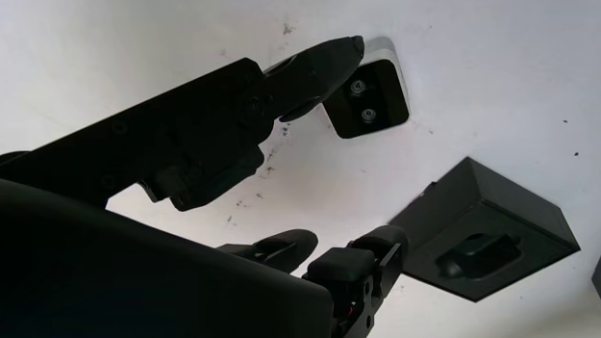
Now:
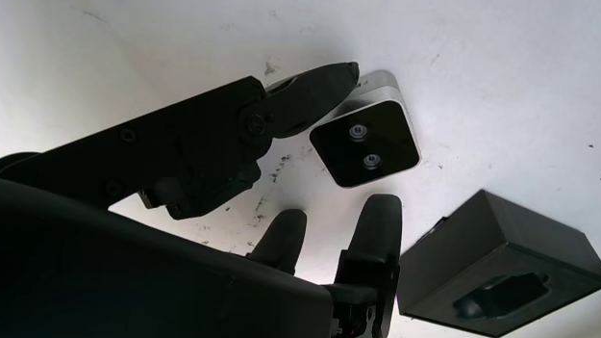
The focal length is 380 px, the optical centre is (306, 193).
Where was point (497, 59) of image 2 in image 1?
[481, 33]
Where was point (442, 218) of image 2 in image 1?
[432, 183]
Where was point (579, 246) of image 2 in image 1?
[553, 216]
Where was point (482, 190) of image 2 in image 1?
[467, 157]
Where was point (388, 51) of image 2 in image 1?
[388, 20]
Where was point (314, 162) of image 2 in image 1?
[321, 120]
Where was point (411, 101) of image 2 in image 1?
[405, 66]
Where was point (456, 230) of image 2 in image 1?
[442, 193]
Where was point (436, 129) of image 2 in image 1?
[427, 95]
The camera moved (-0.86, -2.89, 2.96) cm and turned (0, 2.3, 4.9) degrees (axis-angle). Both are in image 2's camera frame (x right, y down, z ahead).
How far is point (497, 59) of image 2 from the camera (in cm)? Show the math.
Match in image 1: (481, 33)
Lens distortion: small
With the camera's turn undone = (481, 33) rotated by (0, -2.3, -4.9) degrees = (449, 22)
Parallax in x = 449 - 497 = -48 px
Pixels from centre = 449 - 306 = 143 px
Depth = (focal length * move right - pixels from centre * move ahead) / parallax = (380 * (-0.86) - 143 * 2.96) / (-48) = (-326.8 - 423.28) / (-48) = -750.08 / (-48) = 15.6 cm
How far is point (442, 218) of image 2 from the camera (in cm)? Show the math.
Match in image 1: (432, 183)
Lens distortion: small
With the camera's turn undone = (432, 183) rotated by (0, -2.3, -4.9) degrees = (414, 173)
Parallax in y = 173 - 218 = -45 px
Pixels from centre = 173 - 193 = -20 px
Depth = (focal length * move down - pixels from centre * move ahead) / parallax = (380 * (-2.89) - (-20) * 2.96) / (-45) = (-1098.2 - (-59.2)) / (-45) = -1039 / (-45) = 23.1 cm
